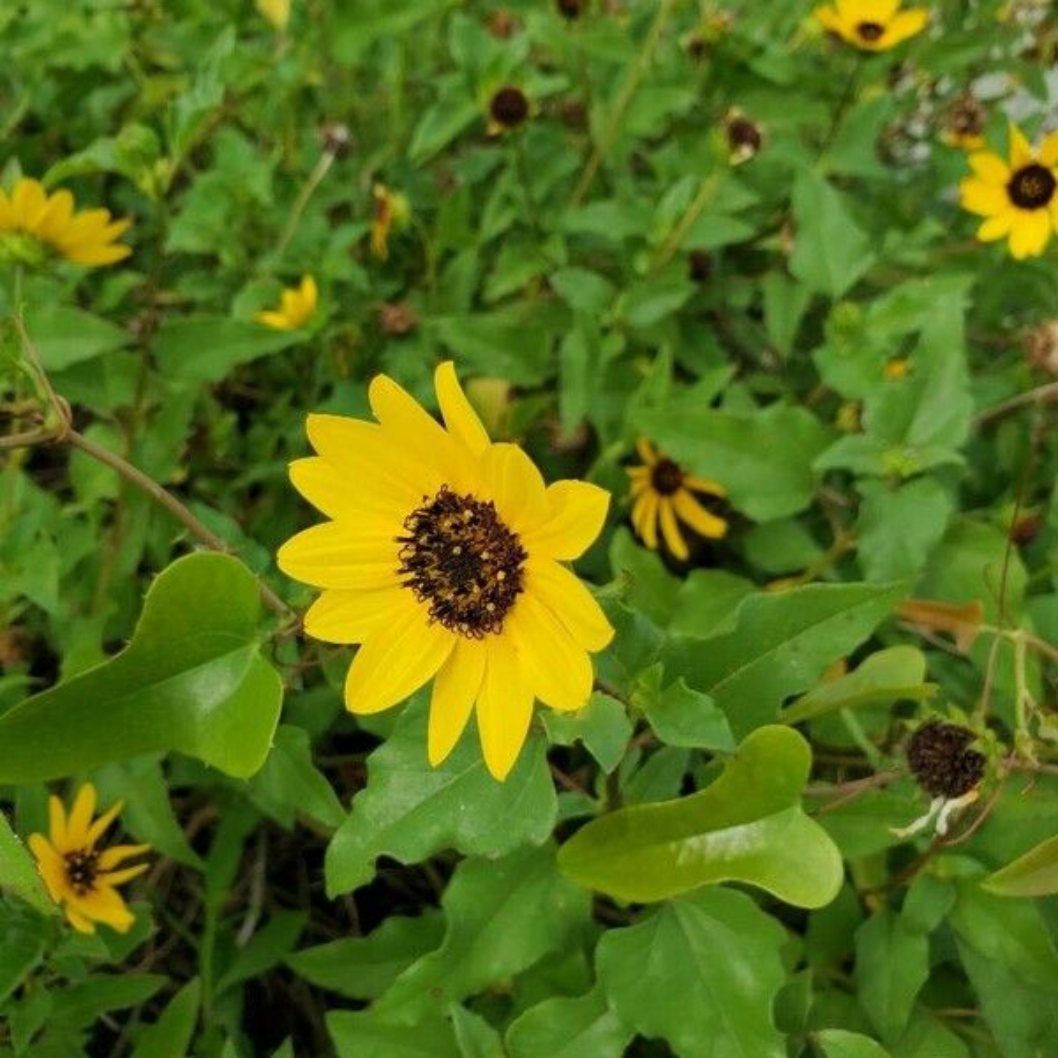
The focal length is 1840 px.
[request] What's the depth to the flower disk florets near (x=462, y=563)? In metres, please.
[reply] 0.314 metres.
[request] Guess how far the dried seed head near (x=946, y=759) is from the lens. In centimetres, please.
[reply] 34.2 centimetres.
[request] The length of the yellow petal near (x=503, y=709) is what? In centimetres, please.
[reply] 2.4 centimetres.
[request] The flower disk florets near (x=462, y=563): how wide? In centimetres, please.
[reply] 2.0 centimetres.
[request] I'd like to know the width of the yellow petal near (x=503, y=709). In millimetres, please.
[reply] 9 millimetres.
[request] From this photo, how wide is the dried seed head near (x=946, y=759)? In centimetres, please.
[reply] 1.5 centimetres.
